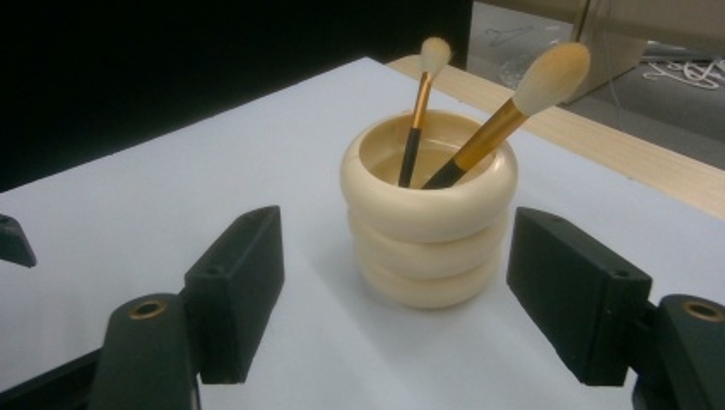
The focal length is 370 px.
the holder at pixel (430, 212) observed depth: 18.5 centimetres.
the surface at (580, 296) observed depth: 7.3 centimetres.
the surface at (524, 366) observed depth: 21.5 centimetres.
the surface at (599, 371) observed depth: 7.2 centimetres.
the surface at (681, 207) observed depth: 28.9 centimetres.
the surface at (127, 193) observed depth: 38.2 centimetres.
